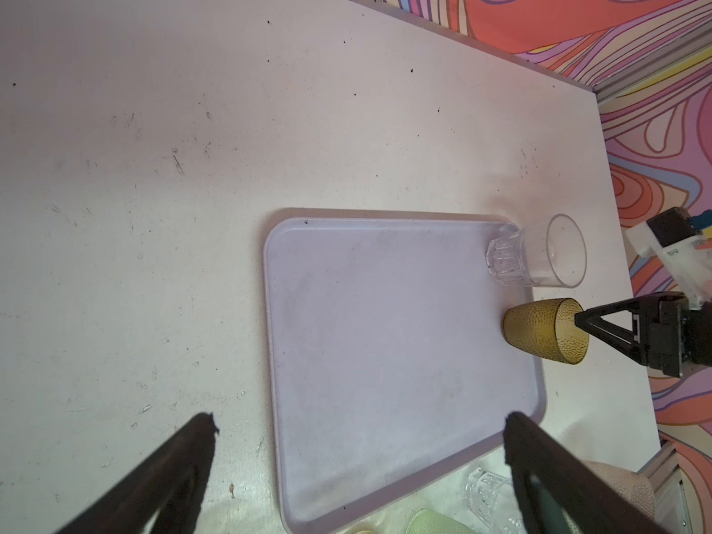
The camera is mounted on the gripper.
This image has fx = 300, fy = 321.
How far away from the viewer does the tray @ <383, 346> sit?
A: 15 centimeters
B: 70 centimeters
C: 32 centimeters
C
What is the Euclidean distance between pixel <471, 507> and the tray @ <383, 346>?
A: 37 centimeters
B: 22 centimeters
B
What distance separates pixel <519, 317> from pixel <193, 448>?
A: 81 centimeters
B: 20 centimeters
C: 40 centimeters
D: 10 centimeters
C
